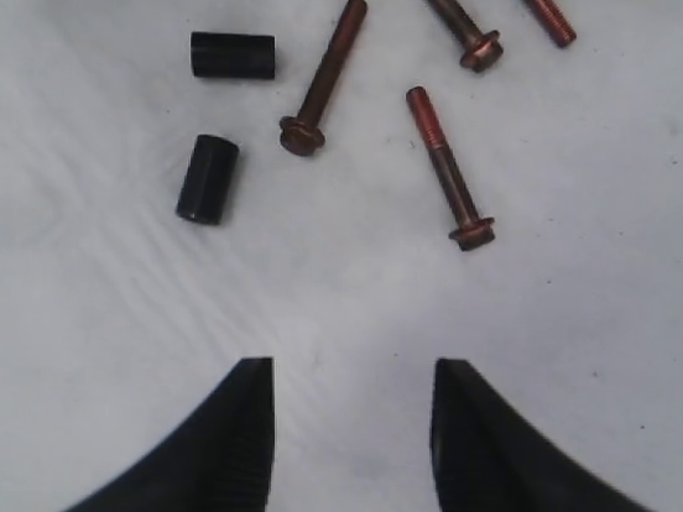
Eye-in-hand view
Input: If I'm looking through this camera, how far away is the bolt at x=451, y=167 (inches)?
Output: Around 10.2 in
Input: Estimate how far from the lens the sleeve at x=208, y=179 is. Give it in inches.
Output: Around 9.4 in
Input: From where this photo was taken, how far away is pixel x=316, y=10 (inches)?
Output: Around 10.7 in
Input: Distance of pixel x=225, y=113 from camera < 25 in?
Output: Yes
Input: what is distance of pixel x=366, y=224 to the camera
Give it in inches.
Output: Around 10.3 in
